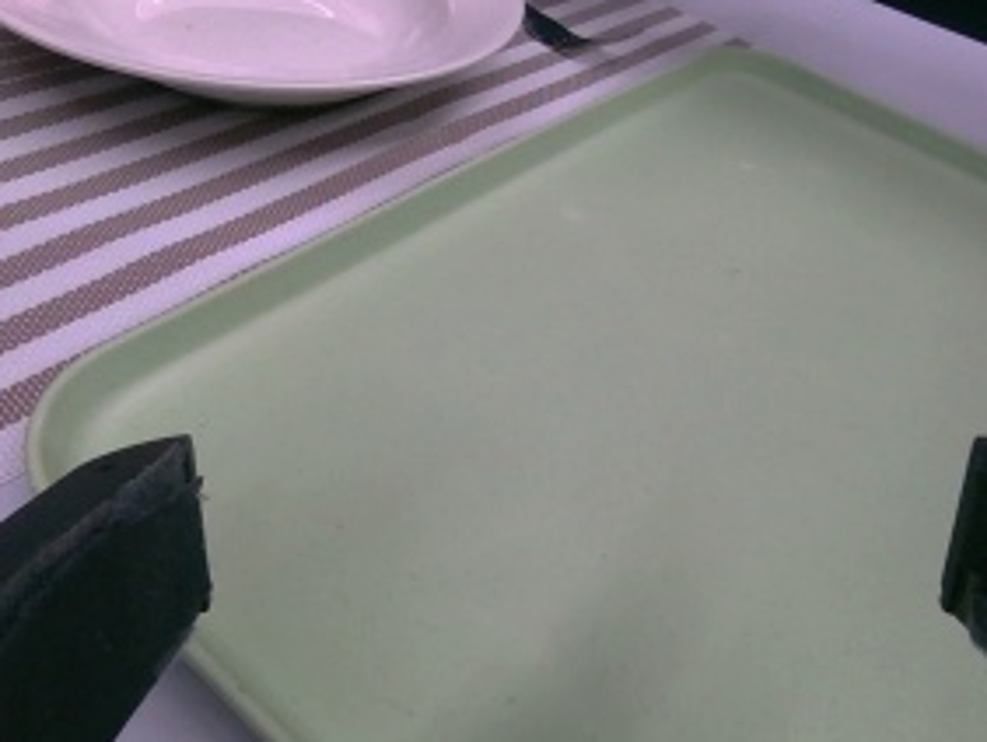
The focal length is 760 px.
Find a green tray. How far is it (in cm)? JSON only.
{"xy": [586, 411], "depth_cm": 21.3}
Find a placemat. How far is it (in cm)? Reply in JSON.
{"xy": [15, 197], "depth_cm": 23.4}
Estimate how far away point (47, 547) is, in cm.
6.4
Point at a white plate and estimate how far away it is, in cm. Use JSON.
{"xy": [236, 47], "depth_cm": 30.8}
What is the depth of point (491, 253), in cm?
25.2
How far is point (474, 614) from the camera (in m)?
0.17
